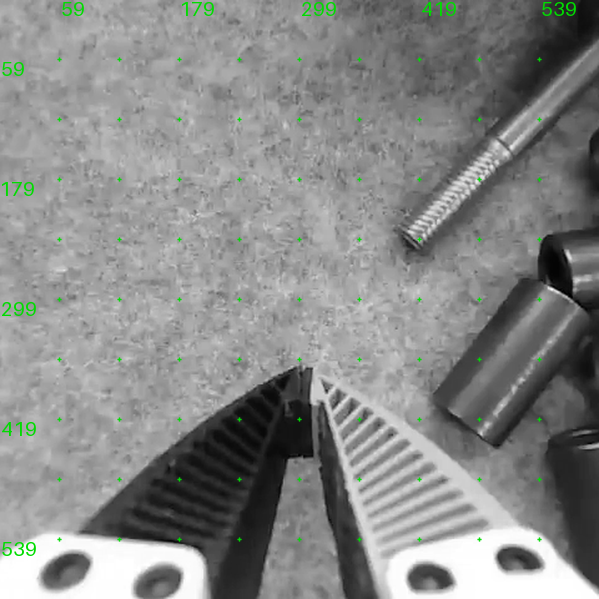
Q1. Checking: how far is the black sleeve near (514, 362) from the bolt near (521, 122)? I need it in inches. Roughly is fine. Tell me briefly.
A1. About 2in apart.

